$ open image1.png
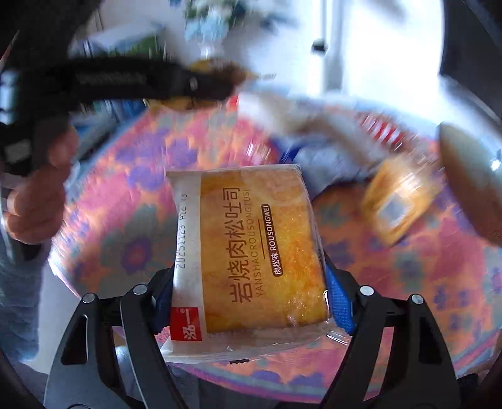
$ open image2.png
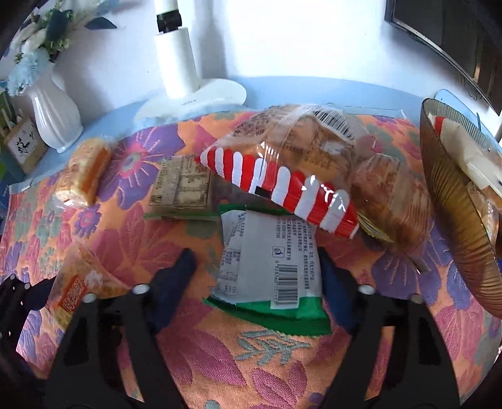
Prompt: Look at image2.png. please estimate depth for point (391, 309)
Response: Seen from the camera, point (391, 309) lies at a depth of 5.5 centimeters.

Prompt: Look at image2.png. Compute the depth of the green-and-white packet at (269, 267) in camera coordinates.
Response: The camera's distance to the green-and-white packet at (269, 267) comes out to 9.7 centimeters.

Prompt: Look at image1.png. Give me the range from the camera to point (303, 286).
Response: Along the camera's viewing axis, point (303, 286) is 8.7 centimeters out.

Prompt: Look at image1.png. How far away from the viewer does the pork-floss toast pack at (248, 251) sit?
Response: From the lens, the pork-floss toast pack at (248, 251) is about 9.4 centimeters away.

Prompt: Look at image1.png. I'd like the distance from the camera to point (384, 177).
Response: The camera is separated from point (384, 177) by 13.2 centimeters.

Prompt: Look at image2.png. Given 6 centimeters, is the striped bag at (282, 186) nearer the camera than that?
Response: no

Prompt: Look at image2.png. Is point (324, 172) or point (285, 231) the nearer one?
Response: Of point (324, 172) and point (285, 231), nearest the camera position is point (324, 172).

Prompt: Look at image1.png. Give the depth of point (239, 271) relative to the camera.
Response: In camera coordinates, point (239, 271) has a depth of 8.8 centimeters.

